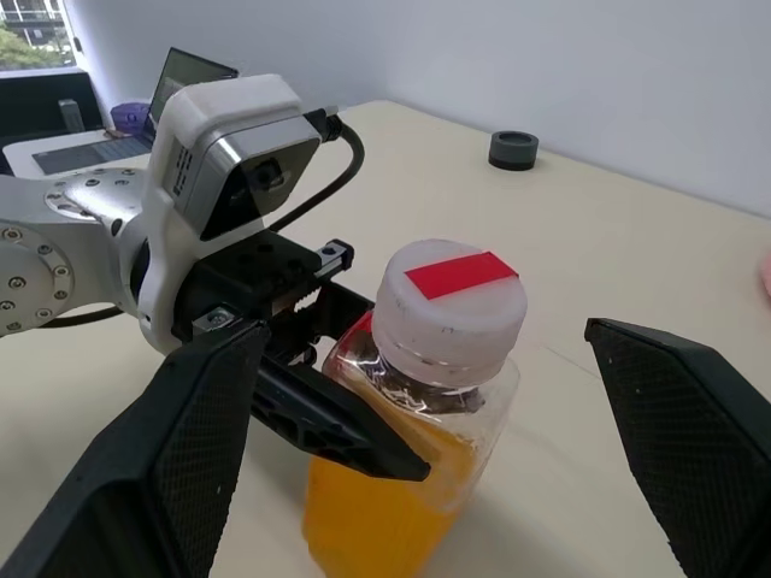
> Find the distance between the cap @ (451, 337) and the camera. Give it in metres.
About 0.116 metres.
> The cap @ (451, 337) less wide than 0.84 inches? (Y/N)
N
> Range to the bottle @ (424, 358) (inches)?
Somewhere near 4.8 inches.
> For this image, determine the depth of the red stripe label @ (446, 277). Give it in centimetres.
Roughly 12.7 centimetres from the viewpoint.
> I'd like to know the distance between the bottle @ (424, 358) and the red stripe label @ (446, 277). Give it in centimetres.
Close to 2.2 centimetres.
